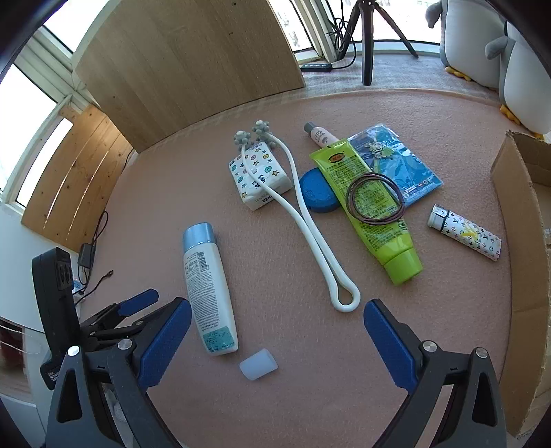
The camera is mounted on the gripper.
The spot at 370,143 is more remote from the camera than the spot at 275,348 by 2.9 centimetres.
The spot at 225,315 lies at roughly 18.7 centimetres from the camera.
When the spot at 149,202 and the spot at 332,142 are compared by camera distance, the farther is the spot at 149,202.
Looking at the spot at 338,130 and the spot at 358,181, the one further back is the spot at 338,130.
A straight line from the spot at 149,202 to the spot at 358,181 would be 38.0 centimetres long.
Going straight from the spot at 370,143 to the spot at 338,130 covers 5.4 centimetres.
